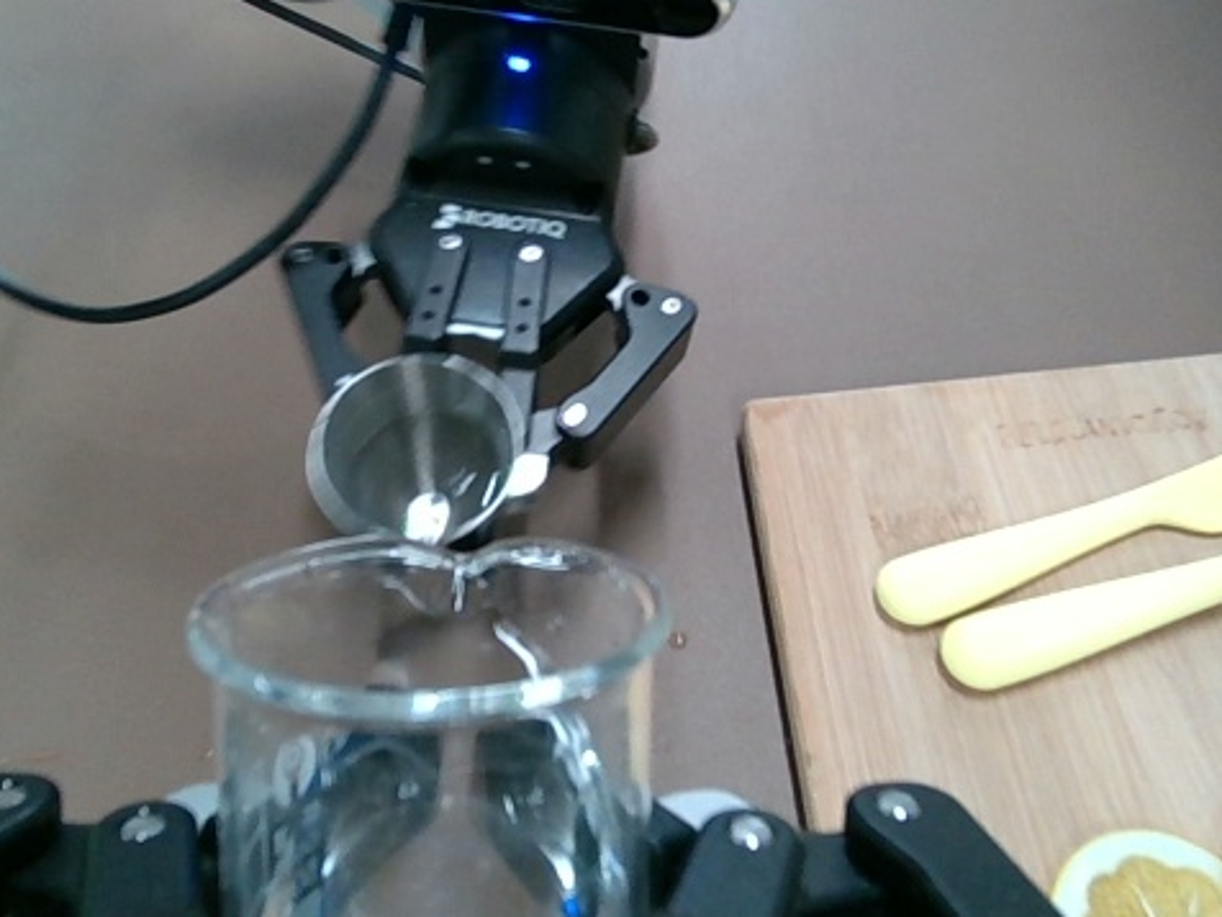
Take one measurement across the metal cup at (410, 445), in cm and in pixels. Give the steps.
Physical size ≈ 5.1 cm
Edge pixels: (312, 433), (516, 458)
Apparent size = √((516 - 312)² + (458 - 433)²) = 206 px
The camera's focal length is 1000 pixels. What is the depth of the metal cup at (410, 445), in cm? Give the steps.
Distance = focal length · physical size / apparent size = 1000 · 5.1 / 206 = 24.8 cm
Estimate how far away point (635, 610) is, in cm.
14.7
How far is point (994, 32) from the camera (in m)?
0.49
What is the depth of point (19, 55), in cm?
59.9
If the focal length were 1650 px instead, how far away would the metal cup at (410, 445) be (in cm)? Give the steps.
Distance = focal length · physical size / apparent size = 1650 · 5.1 / 206 = 40.8 cm
